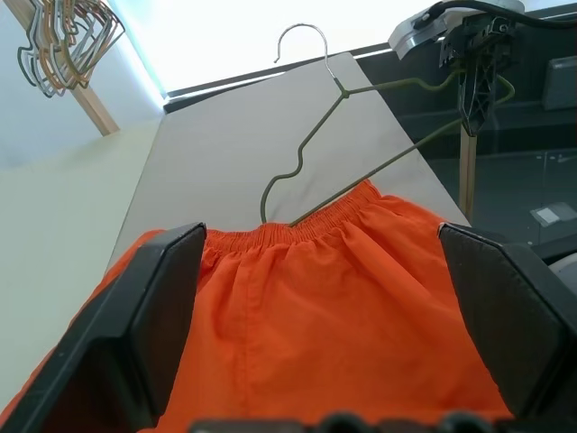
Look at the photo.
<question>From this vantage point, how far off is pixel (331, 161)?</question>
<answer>Its depth is about 43.5cm.</answer>
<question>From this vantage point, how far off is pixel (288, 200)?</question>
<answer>Its depth is about 40.7cm.</answer>
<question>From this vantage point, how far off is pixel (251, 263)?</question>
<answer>Its depth is about 32.4cm.</answer>
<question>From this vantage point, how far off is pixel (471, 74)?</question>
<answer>Its depth is about 32.5cm.</answer>
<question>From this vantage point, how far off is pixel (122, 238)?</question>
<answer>Its depth is about 45.4cm.</answer>
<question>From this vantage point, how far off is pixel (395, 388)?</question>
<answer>Its depth is about 21.8cm.</answer>
